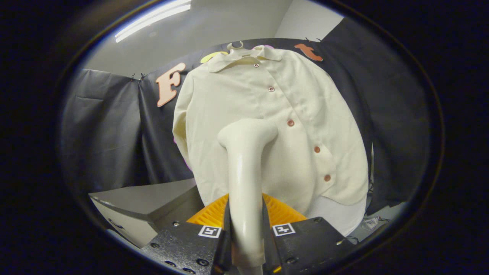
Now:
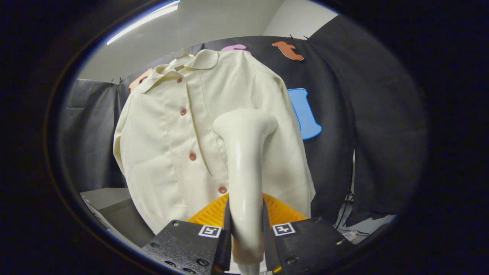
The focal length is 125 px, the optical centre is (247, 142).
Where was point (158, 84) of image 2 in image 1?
[231, 67]
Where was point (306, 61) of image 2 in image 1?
[325, 61]
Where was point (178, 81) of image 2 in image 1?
[256, 65]
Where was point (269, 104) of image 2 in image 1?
[330, 92]
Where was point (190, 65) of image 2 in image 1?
[261, 54]
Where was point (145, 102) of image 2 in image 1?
[221, 79]
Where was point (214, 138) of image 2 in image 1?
[305, 111]
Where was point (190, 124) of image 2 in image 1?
[283, 99]
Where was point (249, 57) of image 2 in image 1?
[300, 56]
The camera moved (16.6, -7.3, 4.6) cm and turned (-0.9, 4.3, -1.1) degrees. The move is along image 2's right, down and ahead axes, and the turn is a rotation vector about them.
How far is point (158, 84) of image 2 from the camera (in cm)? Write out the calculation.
Same point in image 1: (231, 67)
Lens distortion: too large to triangulate
Depth by eye ≈ 22.6 cm
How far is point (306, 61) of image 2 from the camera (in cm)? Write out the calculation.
Same point in image 1: (325, 61)
Lens distortion: too large to triangulate
Depth by eye ≈ 61.3 cm
